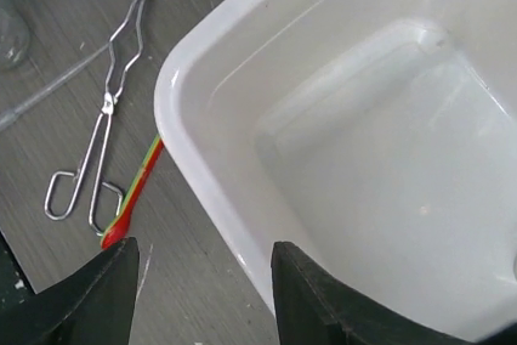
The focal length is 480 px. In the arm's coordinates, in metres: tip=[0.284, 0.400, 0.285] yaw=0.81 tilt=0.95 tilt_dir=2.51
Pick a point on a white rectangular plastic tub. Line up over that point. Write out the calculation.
White rectangular plastic tub: at (385, 107)
Spot straight below the gripper: (238, 239)
Gap right in the image ≈ 0.102 m
Gap up in the image ≈ 0.103 m
Image right, in the arm's axes = (cos(yaw), sin(yaw)) = (cos(0.81), sin(0.81)) = (0.689, 0.724)
Image up, in the arm's axes = (-sin(yaw), cos(yaw)) = (-0.724, 0.689)
Move = gap right * image right + gap up * image up = 0.102 * (0.689, 0.724) + 0.103 * (-0.724, 0.689) = (-0.004, 0.145) m
Target = tip + move = (0.284, 0.400) + (-0.004, 0.145) = (0.280, 0.545) m
Length of the move = sqrt((-0.004)^2 + 0.145^2) = 0.145 m
Already lined up (within 0.02 m)? 0.145 >= 0.02, so no
